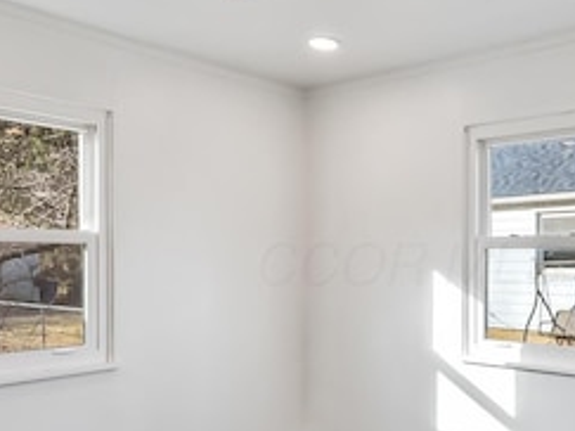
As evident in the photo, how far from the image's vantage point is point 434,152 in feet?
11.9

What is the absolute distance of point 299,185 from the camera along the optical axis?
433 centimetres

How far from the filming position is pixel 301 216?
4.35 meters

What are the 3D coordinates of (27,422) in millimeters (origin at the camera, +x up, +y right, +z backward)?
(-975, -1161, -3180)

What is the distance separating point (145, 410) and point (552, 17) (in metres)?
2.89

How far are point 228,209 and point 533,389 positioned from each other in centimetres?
205

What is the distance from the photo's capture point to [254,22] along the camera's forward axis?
323cm

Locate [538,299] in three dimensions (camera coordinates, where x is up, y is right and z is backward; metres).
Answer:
(-0.45, 1.35, -3.19)

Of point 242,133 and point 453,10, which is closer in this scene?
point 453,10

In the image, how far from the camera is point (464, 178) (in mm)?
3460

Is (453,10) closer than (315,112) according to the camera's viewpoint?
Yes

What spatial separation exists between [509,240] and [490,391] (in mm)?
831

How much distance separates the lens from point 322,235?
4.26 m

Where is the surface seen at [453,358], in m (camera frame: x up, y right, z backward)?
(-0.82, 0.95, -3.45)

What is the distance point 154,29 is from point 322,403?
8.06 feet

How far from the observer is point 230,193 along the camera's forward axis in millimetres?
3980

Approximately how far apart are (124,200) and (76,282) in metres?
0.48

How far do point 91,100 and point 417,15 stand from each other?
1669mm

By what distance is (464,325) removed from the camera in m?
3.42

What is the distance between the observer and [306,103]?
173 inches
